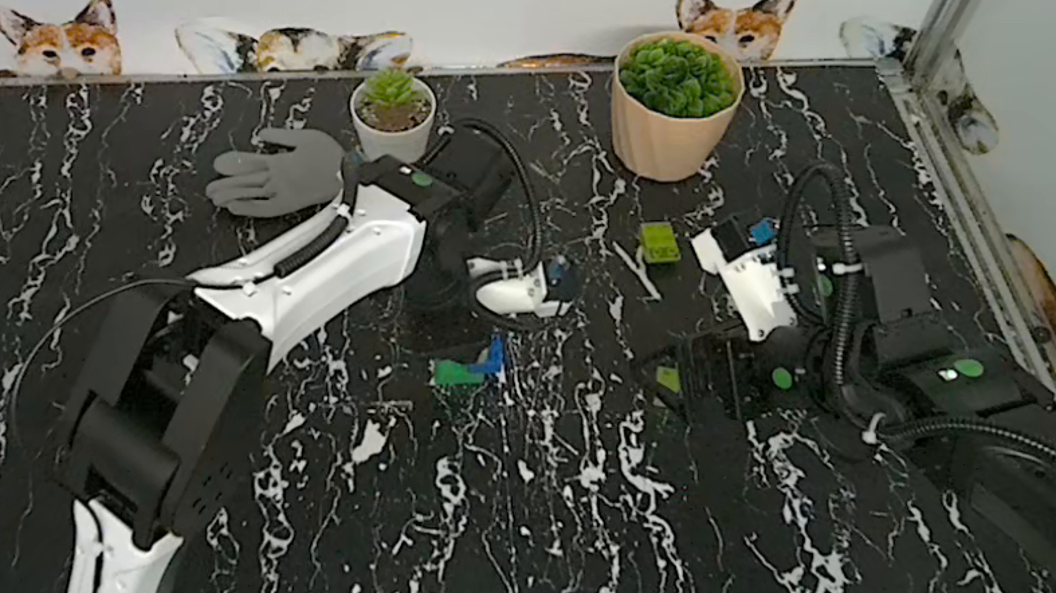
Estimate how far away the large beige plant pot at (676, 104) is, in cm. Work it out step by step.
Edge pixels: (676, 30), (676, 179)
Actual span ~ 16.4 cm
Apparent span = 179 - 30 = 149 px
Focal length ~ 1000 px
Depth = focal length * actual span / apparent span = 1000 * 16.4 / 149 = 110.1 cm
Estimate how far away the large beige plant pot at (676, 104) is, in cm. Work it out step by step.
Edge pixels: (612, 104), (741, 104)
Actual span ~ 13.6 cm
Apparent span = 741 - 612 = 129 px
Depth = focal length * actual span / apparent span = 1000 * 13.6 / 129 = 105.4 cm
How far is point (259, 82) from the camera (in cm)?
124.5
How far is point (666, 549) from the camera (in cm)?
87.2
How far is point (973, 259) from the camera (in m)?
1.08
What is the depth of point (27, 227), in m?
1.11
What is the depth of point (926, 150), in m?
1.19
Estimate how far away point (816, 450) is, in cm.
93.0
